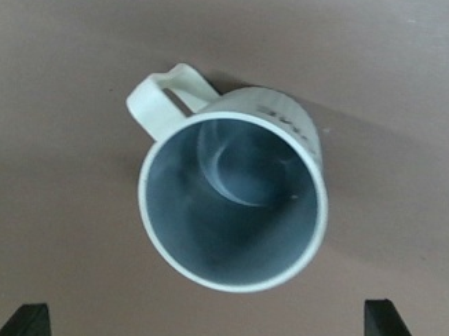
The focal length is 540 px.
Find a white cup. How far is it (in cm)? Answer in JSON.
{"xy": [233, 192], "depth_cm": 32.7}
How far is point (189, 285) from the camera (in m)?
0.352
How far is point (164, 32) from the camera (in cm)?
32.0
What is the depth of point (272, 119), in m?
0.234
